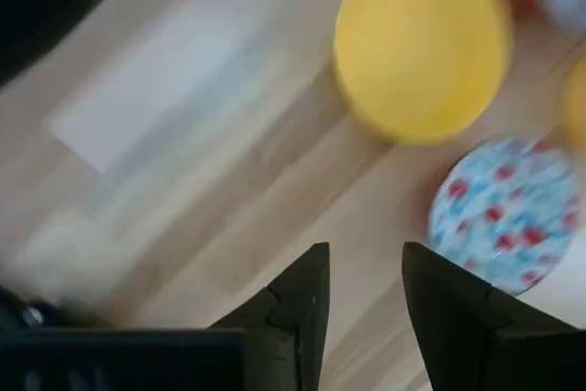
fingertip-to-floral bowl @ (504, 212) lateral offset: Right: 11.5 cm
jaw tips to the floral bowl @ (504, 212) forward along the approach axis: 14.9 cm
